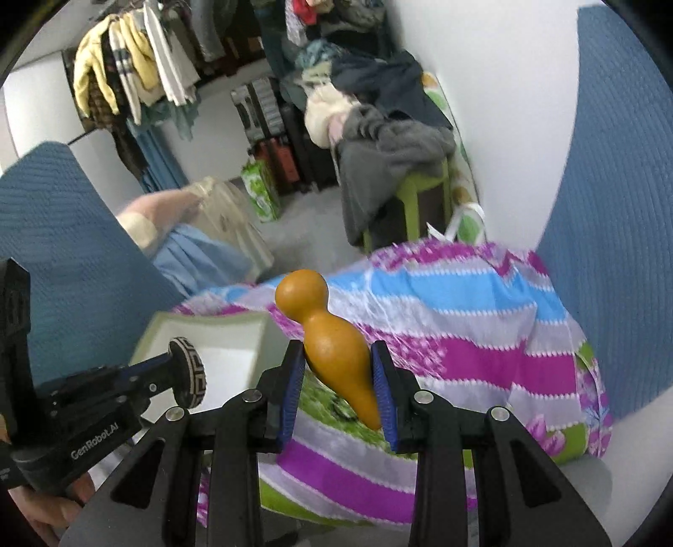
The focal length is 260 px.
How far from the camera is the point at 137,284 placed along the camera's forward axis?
1.267 feet

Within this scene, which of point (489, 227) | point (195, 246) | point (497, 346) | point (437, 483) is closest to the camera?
point (437, 483)

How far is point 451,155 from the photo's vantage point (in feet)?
2.395

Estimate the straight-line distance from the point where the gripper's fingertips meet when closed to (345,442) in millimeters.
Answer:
216

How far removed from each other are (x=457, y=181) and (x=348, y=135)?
0.384m

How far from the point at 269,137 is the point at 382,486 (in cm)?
168.4

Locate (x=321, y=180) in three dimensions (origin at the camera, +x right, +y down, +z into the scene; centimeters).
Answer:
(-7.9, -64.5, 157.4)

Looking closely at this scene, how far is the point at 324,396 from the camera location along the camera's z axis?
0.323 meters

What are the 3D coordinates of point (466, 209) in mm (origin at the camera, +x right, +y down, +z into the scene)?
(330, -177, 567)

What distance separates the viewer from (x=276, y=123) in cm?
132.9

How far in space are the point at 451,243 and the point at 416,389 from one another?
41.6 cm

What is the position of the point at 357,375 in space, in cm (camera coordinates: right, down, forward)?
(1.0, 4.0, 10.5)

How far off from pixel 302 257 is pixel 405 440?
3.894ft

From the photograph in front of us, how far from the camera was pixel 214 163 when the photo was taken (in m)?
2.009

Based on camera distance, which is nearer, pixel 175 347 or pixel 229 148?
pixel 175 347

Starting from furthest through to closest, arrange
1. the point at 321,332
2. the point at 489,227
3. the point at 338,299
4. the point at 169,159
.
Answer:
the point at 169,159, the point at 489,227, the point at 338,299, the point at 321,332

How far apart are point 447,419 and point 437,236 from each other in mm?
688

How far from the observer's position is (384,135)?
62.8 cm

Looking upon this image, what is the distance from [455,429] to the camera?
0.060m

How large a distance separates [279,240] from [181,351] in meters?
1.284

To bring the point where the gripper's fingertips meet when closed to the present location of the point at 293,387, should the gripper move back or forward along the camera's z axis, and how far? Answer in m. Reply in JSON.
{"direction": "back", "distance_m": 0.037}

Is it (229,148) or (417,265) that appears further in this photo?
(229,148)

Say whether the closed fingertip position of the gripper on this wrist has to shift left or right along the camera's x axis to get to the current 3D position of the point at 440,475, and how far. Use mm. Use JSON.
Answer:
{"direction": "right", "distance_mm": 24}

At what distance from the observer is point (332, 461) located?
0.258m

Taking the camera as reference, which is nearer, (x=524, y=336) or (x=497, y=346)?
(x=524, y=336)

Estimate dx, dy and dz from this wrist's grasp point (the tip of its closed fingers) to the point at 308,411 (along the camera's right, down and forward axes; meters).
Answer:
(-0.034, 0.135, 0.178)

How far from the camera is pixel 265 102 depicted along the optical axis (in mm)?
1227
